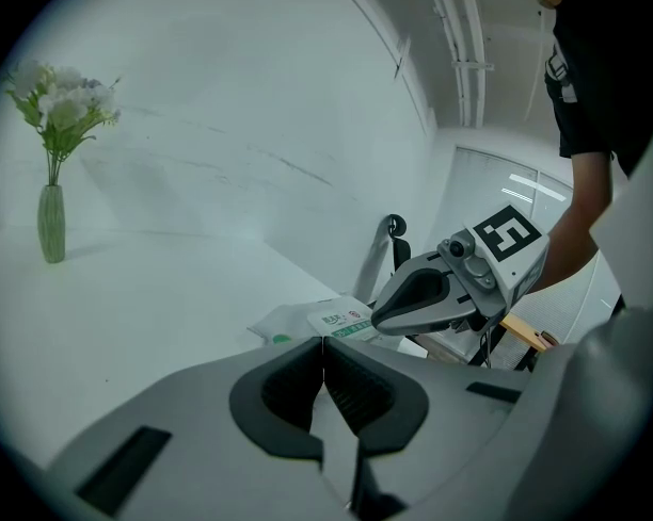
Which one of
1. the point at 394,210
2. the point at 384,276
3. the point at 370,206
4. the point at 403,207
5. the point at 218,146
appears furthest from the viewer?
the point at 384,276

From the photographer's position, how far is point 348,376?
2.92 inches

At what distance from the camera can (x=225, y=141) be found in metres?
0.39

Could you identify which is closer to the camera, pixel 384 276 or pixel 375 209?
pixel 375 209

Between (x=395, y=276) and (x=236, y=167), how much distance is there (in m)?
0.57

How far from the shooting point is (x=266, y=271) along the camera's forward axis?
1.283ft

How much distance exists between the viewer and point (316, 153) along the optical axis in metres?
0.65

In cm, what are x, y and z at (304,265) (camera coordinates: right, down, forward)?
(-12.0, 2.9, 87.4)

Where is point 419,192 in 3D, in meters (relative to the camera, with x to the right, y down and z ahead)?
(1.234, -0.904, 1.867)

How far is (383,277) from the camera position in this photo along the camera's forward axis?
198.9cm

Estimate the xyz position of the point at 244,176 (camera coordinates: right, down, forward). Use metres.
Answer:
(-0.280, -0.290, 0.481)

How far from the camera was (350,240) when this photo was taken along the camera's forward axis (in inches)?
44.06

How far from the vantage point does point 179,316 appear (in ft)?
0.54

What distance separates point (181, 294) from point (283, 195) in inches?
20.93

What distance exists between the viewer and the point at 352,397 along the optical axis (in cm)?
7.0

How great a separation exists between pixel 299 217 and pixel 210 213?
14.85 inches

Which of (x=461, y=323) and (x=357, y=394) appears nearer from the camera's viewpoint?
(x=357, y=394)

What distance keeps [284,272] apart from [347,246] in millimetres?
753

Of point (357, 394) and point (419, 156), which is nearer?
point (357, 394)

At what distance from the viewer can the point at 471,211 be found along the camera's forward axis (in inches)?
64.70

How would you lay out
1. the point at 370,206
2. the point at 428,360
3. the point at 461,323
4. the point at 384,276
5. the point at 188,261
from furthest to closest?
the point at 384,276
the point at 370,206
the point at 188,261
the point at 461,323
the point at 428,360

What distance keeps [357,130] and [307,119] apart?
1.185 ft

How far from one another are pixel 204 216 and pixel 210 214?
0.072 ft
